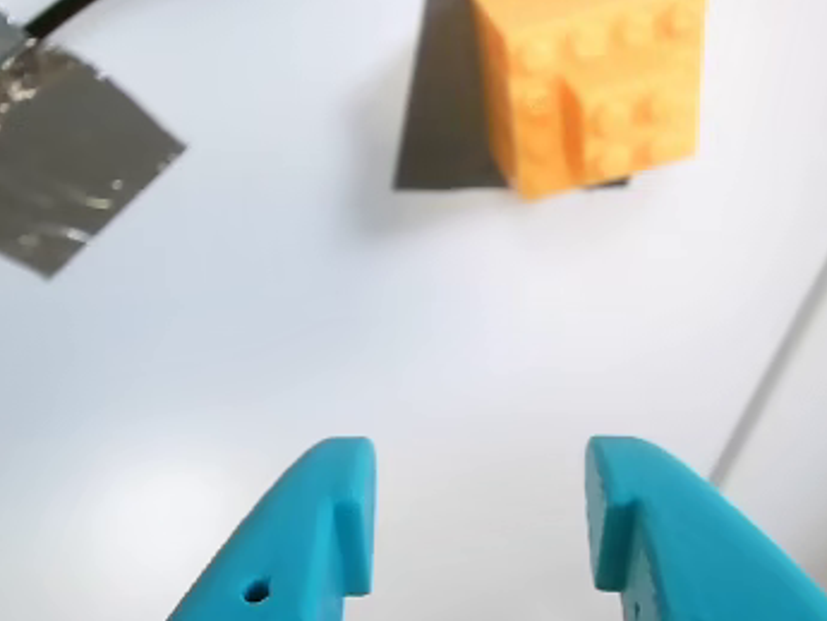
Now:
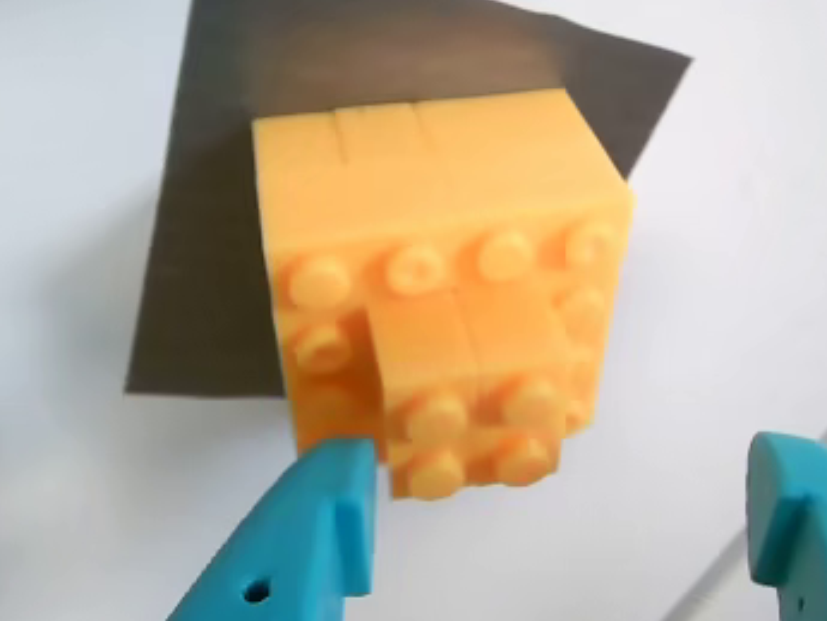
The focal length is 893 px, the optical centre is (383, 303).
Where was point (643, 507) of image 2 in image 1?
[731, 272]
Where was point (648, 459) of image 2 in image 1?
[730, 228]
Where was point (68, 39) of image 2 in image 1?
out of view
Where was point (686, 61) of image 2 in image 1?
out of view
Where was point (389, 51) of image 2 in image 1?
out of view
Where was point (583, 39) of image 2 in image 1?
out of view
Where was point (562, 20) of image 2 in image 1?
out of view
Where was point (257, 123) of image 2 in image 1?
out of view
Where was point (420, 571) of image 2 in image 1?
[574, 338]
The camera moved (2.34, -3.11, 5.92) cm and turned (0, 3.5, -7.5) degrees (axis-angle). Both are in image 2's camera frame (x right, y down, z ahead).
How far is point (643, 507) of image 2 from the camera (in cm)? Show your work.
In image 1: (731, 272)
Lens distortion: small
Corrected for the turn = (731, 272) rotated by (0, -3.5, 7.5) degrees = (671, 314)
Parallax in y = 314 − 507 = -193 px
Pixels from centre = 314 − 303 = 11 px
Depth = (focal length × move down − pixels from centre × move ahead) ÷ parallax = (893 × (-3.11) − 11 × 5.92) ÷ (-193) = (-2777.23 − 65.12) ÷ (-193) = -2842.35 ÷ (-193) = 14.7 cm
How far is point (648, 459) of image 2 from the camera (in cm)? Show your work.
In image 1: (730, 228)
Lens distortion: small
Corrected for the turn = (730, 228) rotated by (0, -3.5, 7.5) degrees = (675, 271)
Parallax in y = 271 − 459 = -188 px
Pixels from centre = 271 − 303 = -32 px
Depth = (focal length × move down − pixels from centre × move ahead) ÷ parallax = (893 × (-3.11) − (-32) × 5.92) ÷ (-188) = (-2777.23 − (-189.44)) ÷ (-188) = -2587.79 ÷ (-188) = 13.8 cm
